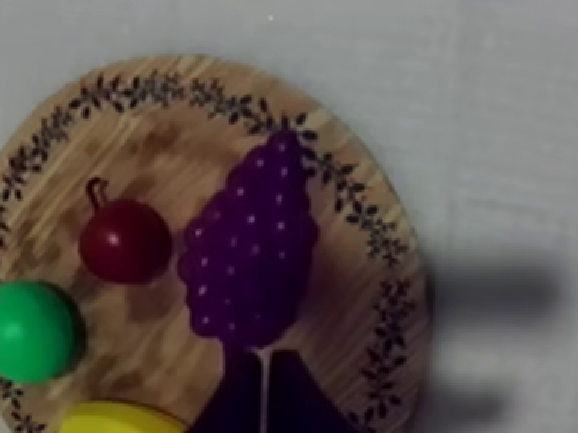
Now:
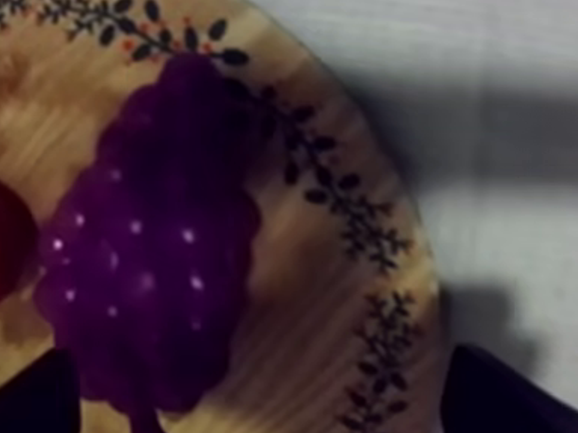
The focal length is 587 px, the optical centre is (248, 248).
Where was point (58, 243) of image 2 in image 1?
[198, 232]
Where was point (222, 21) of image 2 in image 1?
[304, 114]
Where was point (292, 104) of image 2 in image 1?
[341, 163]
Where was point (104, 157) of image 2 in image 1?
[233, 184]
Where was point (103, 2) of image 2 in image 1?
[233, 97]
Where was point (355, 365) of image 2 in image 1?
[372, 331]
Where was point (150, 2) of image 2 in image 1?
[262, 99]
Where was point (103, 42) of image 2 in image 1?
[231, 121]
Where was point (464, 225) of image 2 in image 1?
[442, 241]
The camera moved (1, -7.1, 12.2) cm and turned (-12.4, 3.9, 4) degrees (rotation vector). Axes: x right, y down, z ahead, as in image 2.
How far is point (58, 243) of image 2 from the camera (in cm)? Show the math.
In image 1: (198, 232)
Lens distortion: too large to triangulate
Estimated depth ≈ 17.5 cm
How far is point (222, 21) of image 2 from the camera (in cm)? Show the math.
In image 1: (304, 114)
Lens distortion: too large to triangulate
Estimated depth ≈ 17.7 cm
